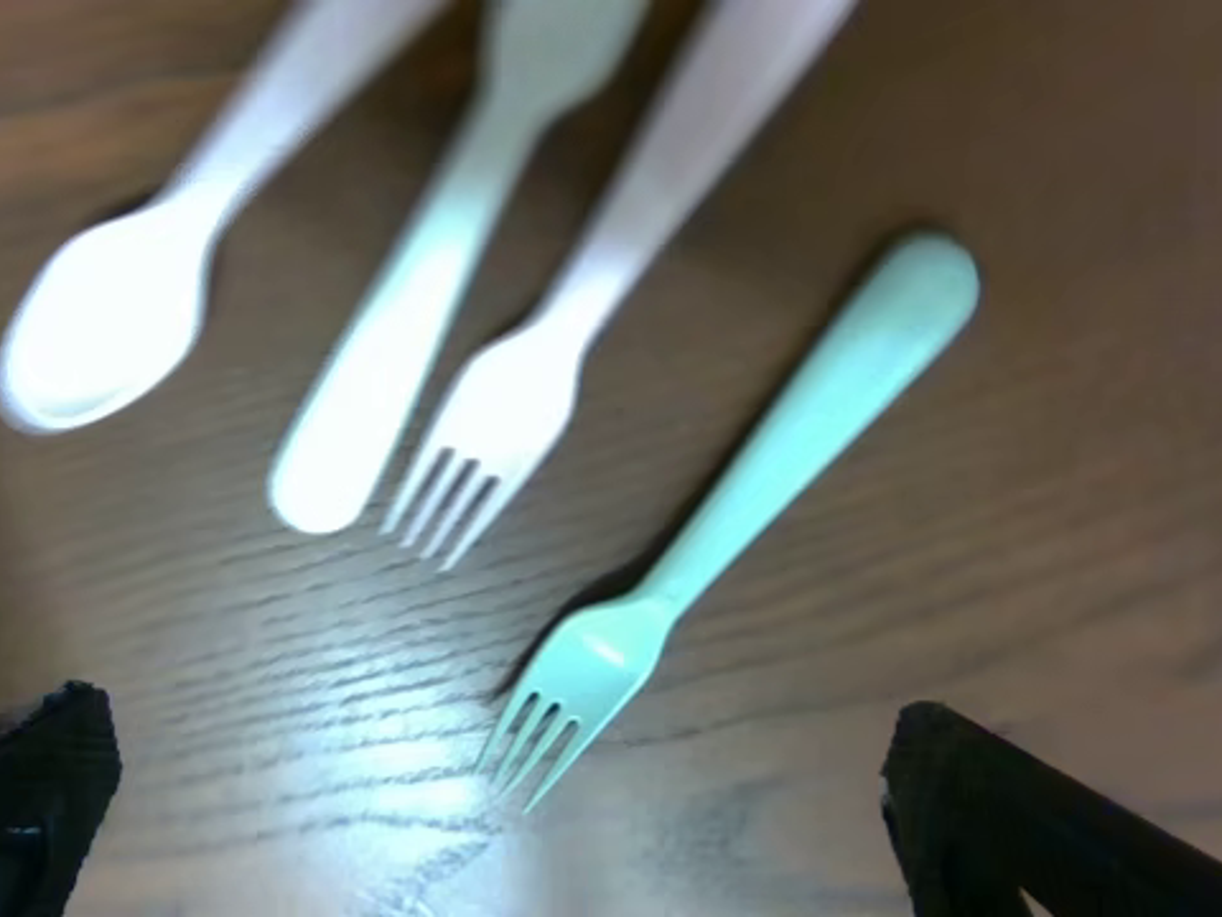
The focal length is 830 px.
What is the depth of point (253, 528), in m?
0.198
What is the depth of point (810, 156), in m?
0.179
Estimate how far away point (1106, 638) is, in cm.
20.0
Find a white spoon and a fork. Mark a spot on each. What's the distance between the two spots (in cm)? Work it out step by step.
White spoon: pixel (108, 317), depth: about 18.7 cm
Fork: pixel (912, 306), depth: about 18.1 cm
Difference in the image plane: about 17.9 cm
Depth difference = 18.7 - 18.1 = 0.6 cm
Distance = sqrt(difference in the image plane^2 + depth difference^2) = sqrt(17.9^2 + 0.6^2) = 17.9 cm
